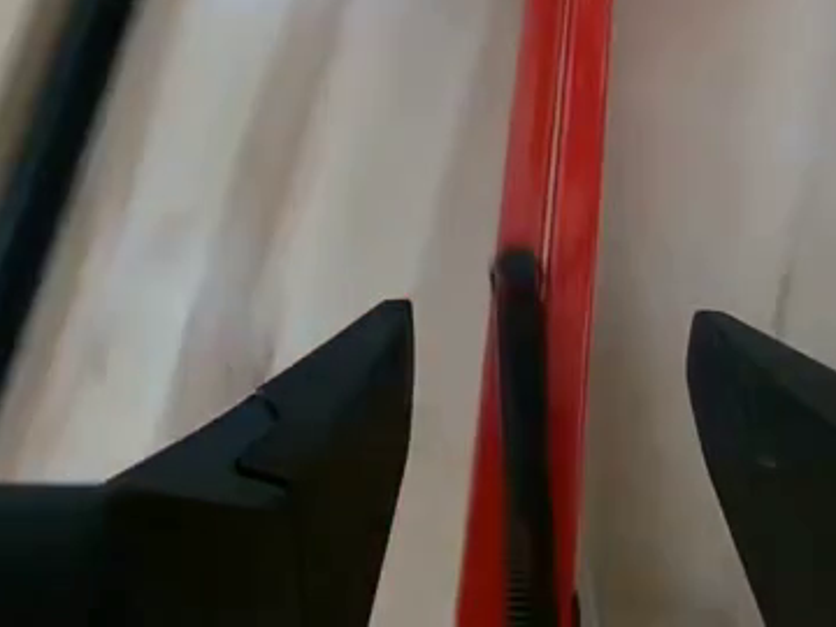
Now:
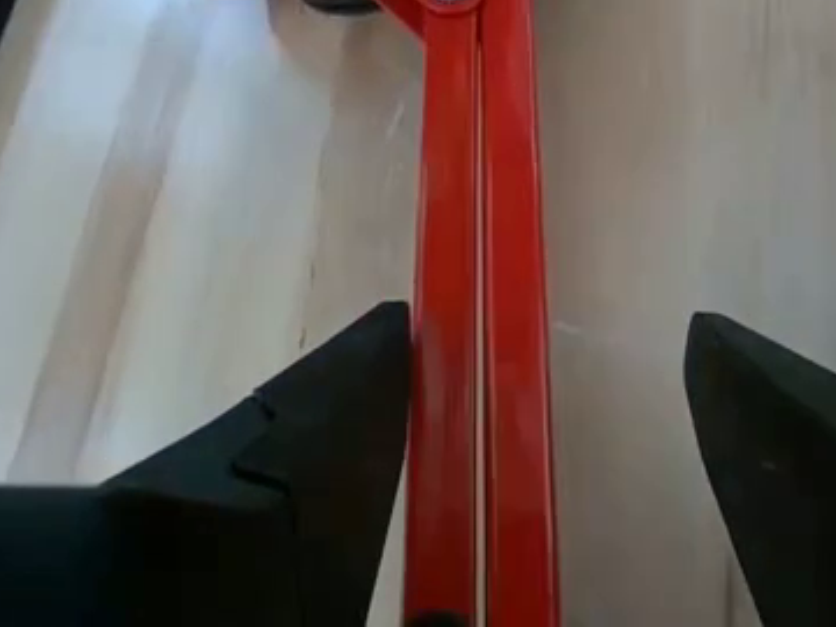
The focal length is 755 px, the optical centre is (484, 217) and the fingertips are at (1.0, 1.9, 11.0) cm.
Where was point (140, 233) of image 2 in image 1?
[307, 103]
